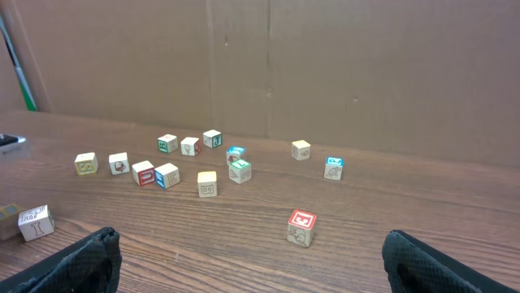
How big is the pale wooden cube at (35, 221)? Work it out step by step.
Actual span: about 3.8 cm
Edges: (31, 209), (40, 236)
Apparent span = sqrt((40 - 31)^2 + (236 - 209)^2) = 28 px
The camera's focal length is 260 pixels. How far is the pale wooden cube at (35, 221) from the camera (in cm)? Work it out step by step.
Depth = focal length * actual span / apparent span = 260 * 3.8 / 28 = 35.3 cm
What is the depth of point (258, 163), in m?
0.537
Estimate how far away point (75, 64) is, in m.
0.785
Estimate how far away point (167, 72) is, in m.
0.677
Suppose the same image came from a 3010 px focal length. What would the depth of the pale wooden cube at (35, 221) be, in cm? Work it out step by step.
Depth = focal length * actual span / apparent span = 3010 * 3.8 / 28 = 408.5 cm
